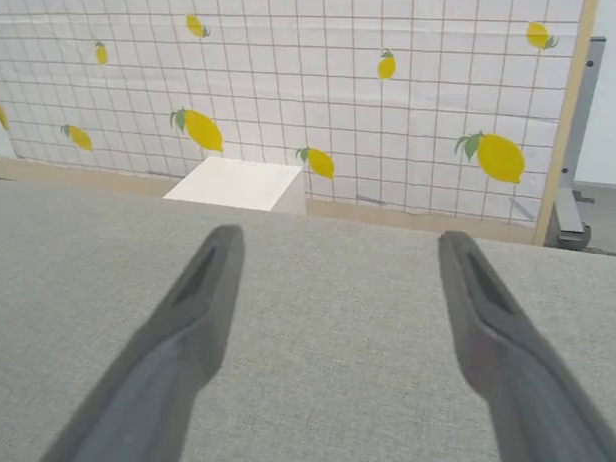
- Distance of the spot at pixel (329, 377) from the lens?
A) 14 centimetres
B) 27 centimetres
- B)
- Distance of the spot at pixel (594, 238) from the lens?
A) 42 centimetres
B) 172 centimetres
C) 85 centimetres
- C)
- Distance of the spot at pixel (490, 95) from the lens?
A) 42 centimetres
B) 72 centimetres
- B)
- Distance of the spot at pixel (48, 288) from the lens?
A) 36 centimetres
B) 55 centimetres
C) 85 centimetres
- A)
